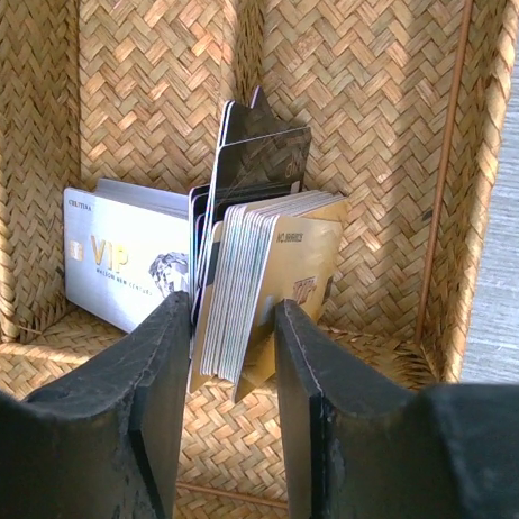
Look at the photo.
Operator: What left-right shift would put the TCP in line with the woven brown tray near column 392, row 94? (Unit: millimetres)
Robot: 63 millimetres right to line up with the woven brown tray near column 392, row 94.
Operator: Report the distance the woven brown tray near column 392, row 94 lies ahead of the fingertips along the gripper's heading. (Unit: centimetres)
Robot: Around 9.1 centimetres to go.
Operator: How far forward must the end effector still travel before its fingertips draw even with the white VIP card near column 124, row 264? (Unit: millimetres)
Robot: Still 40 millimetres.
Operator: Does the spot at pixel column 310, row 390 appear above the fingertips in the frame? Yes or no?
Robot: No.
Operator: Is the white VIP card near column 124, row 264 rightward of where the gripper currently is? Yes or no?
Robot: No.
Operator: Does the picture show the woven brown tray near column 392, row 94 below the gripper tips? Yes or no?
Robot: No.
